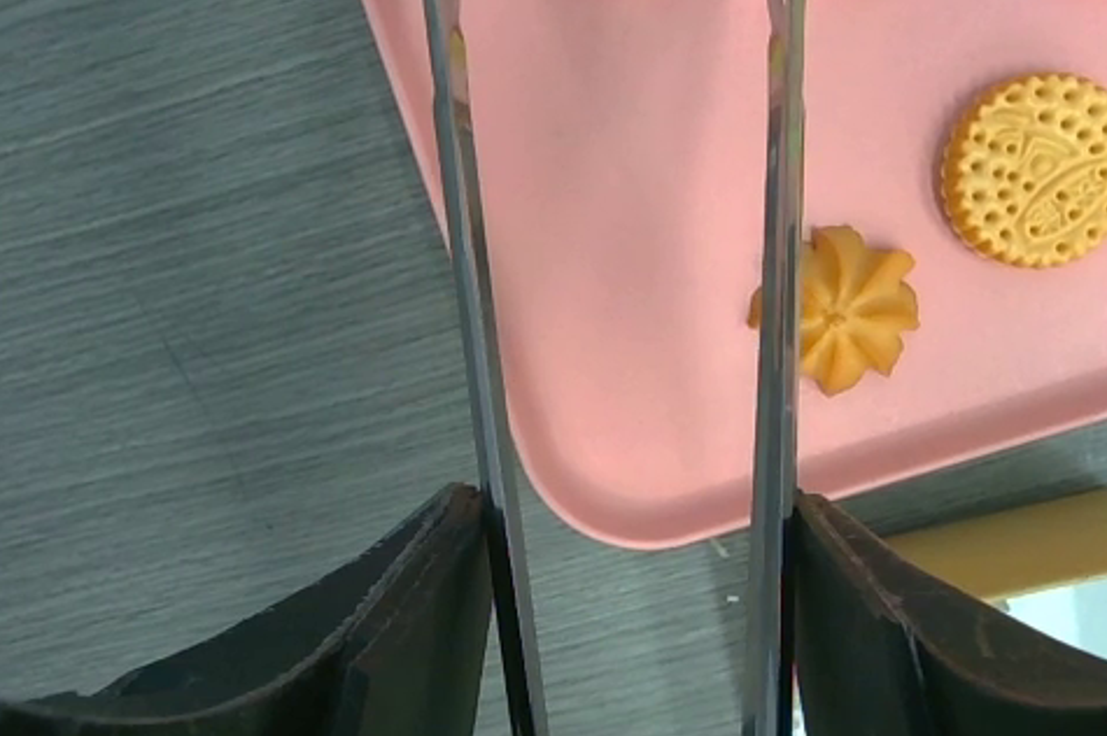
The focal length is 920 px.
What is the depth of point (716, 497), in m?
0.250
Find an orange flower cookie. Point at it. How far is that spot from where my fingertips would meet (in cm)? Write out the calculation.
Where the fingertips would meet: pixel (636, 506), depth ≈ 14.9 cm
Orange flower cookie: pixel (858, 306), depth ≈ 22.9 cm
Forward = object depth − fingertip depth = 22.9 − 14.9 = 8.0 cm
Right of the fingertips ≈ 5.4 cm
Down from the fingertips ≈ -4.0 cm
Total distance = √(forward² + right² + down²) = √(8.0² + 5.4² + (-4.0)²) = 10.4 cm
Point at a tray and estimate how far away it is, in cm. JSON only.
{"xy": [616, 85], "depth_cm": 23.0}
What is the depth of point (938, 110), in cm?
23.1
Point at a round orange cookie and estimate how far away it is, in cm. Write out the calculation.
Pixel: (1040, 168)
Edge pixels: (1040, 75), (1040, 266)
Span in the image = 266 − 75 = 191 px
True span ≈ 4.6 cm
Depth = focal length × true span ÷ span in the image = 920 × 4.6 ÷ 191 = 22.2 cm
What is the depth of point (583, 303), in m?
0.241
